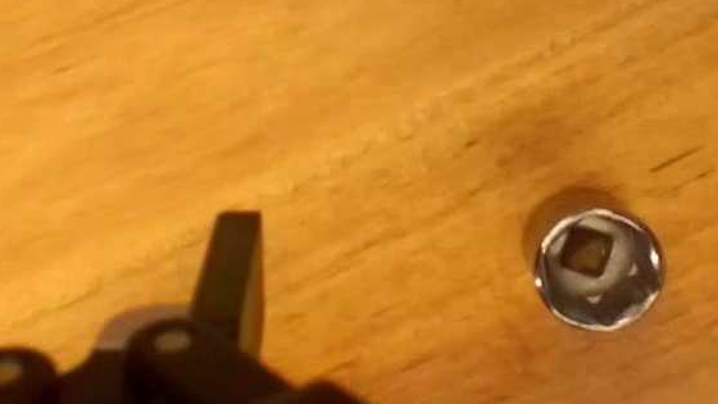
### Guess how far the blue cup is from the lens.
I don't see any blue cup in this image.

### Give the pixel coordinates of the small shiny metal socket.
[599, 268]

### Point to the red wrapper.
I can't see the red wrapper here.

